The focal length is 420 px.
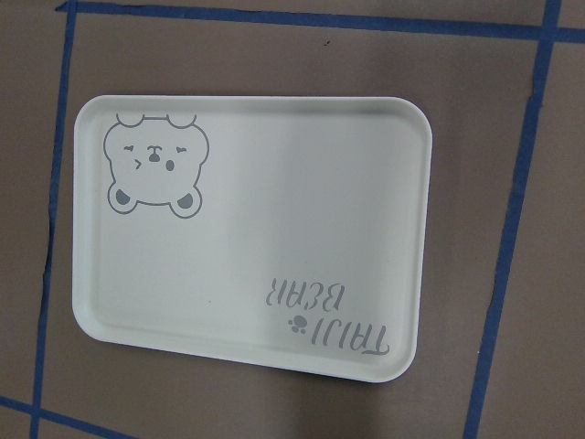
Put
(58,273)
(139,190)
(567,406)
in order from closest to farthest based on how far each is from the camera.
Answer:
(567,406), (139,190), (58,273)

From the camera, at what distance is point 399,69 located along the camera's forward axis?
0.327 metres

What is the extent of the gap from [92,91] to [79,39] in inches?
1.94

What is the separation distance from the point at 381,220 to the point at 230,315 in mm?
154

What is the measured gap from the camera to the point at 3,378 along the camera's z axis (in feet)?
1.423

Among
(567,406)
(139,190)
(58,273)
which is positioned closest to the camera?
(567,406)

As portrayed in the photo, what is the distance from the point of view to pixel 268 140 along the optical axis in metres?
0.352

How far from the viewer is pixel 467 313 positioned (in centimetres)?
32.8

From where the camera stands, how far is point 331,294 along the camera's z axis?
35.0 centimetres

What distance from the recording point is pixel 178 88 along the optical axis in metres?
0.369

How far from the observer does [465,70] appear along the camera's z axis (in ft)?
1.040

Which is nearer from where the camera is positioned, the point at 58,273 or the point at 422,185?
the point at 422,185

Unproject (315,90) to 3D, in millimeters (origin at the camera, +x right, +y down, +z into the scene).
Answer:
(18, -104, 343)

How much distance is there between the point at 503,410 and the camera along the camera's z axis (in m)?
0.327

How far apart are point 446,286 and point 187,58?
0.940 feet

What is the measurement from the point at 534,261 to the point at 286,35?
10.28 inches

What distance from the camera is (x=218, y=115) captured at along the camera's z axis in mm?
360

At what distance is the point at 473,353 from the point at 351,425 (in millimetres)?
118

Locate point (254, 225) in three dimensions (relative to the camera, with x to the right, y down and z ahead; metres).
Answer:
(-0.033, 0.006, 0.360)

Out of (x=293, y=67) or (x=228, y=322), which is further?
(x=228, y=322)

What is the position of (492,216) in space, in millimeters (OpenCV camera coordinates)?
(150, -1, 319)

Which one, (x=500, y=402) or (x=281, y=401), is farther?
(x=281, y=401)

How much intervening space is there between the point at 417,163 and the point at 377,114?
49 mm
